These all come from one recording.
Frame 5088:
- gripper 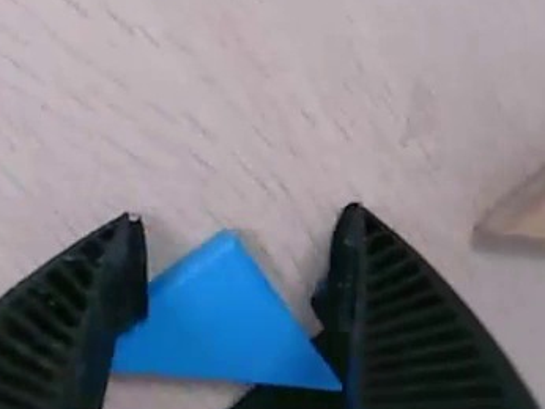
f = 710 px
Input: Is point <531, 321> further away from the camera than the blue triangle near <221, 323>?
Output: Yep
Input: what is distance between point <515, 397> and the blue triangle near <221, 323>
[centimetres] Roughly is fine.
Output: 5
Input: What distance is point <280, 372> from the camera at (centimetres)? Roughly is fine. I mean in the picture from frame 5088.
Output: 13
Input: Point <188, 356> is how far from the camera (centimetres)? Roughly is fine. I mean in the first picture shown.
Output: 12
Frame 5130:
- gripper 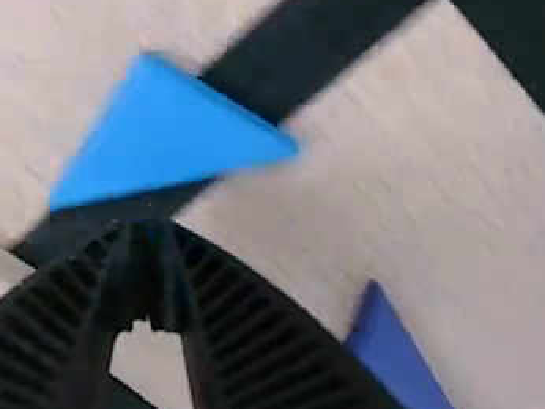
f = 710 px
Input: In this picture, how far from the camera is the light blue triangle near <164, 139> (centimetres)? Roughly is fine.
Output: 13
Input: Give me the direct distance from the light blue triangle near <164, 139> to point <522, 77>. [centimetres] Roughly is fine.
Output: 7
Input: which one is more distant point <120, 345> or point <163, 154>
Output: point <120, 345>
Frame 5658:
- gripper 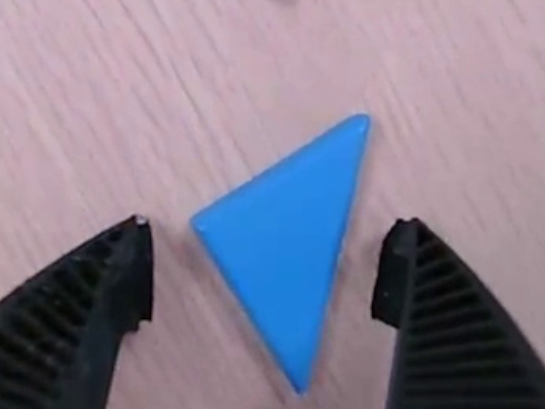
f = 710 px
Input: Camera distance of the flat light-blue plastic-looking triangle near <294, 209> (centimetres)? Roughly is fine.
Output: 12
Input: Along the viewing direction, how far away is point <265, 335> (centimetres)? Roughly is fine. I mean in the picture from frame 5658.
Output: 13
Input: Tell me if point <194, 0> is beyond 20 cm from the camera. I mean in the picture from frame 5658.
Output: Nope
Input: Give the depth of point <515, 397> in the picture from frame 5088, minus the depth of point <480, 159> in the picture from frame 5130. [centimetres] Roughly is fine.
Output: -5
